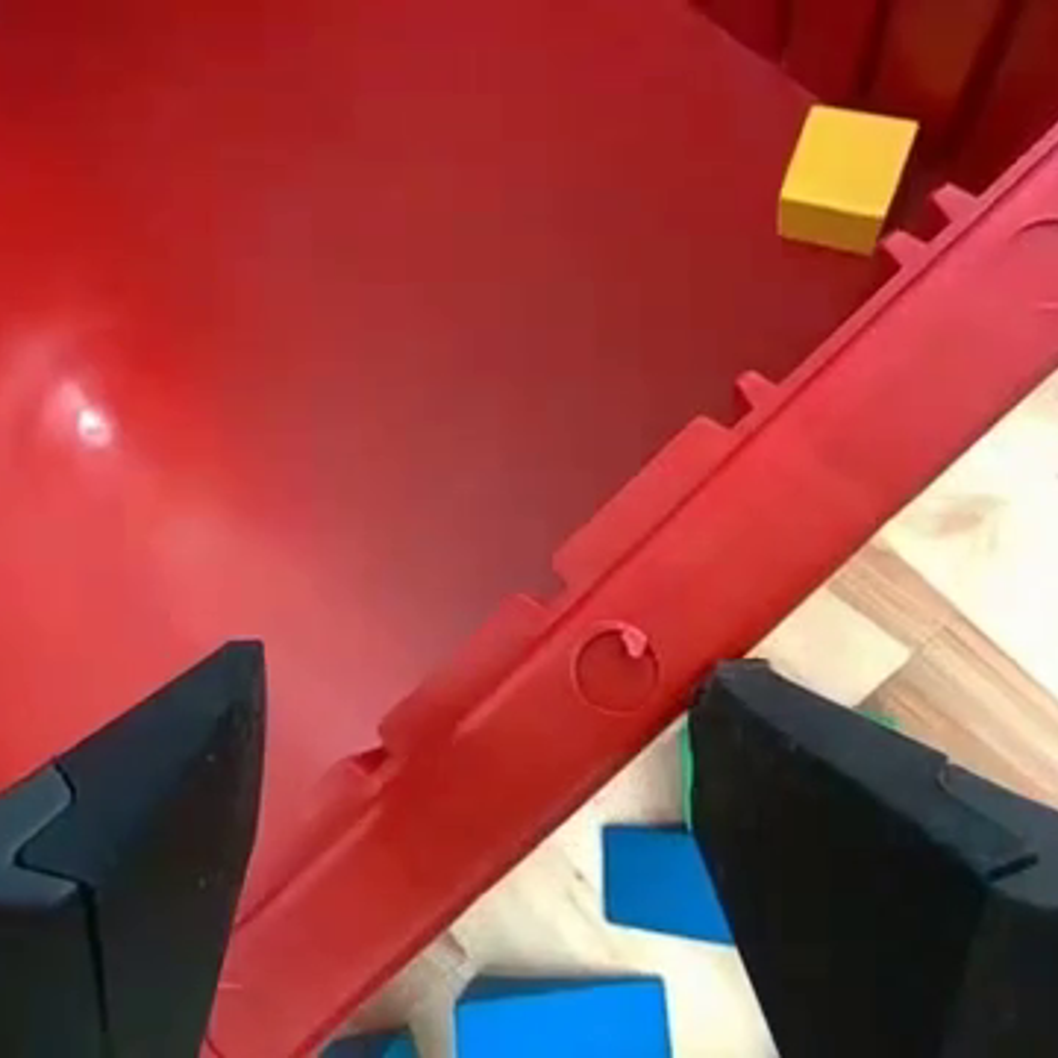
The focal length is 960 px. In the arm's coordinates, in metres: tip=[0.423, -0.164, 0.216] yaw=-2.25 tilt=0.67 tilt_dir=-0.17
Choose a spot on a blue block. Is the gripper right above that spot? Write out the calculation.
Blue block: at (656, 886)
Spot straight below the gripper: (500, 689)
Error right in the image ≈ -0.007 m, after correcting for the viewing angle (in raw pixels, the point is right of the landing spot)
Error up in the image ≈ -0.050 m
Image right, in the arm's axes = (cos(yaw), sin(yaw)) = (cos(-2.25), sin(-2.25)) = (-0.628, -0.778)
Image up, in the arm's axes = (-sin(yaw), cos(yaw)) = (0.778, -0.628)
Move = error right * image right + error up * image up = -0.007 * (-0.628, -0.778) + (-0.050) * (0.778, -0.628) = (-0.035, 0.037) m
New position = tip + move = (0.423, -0.164) + (-0.035, 0.037) = (0.388, -0.127) m
Distance to move = sqrt((-0.035)^2 + 0.037^2) = 0.051 m
Lined up (within 0.02 m)? 0.051 >= 0.02, so no
